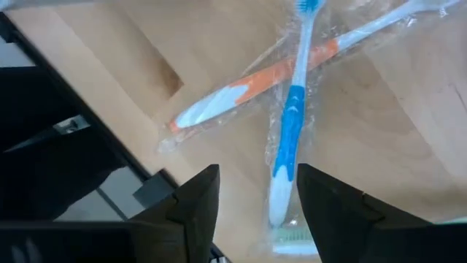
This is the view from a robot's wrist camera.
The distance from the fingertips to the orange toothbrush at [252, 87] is 0.055 m.
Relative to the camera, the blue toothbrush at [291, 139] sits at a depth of 0.138 m.
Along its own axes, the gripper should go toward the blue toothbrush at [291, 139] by 0.023 m right and 0.004 m up.
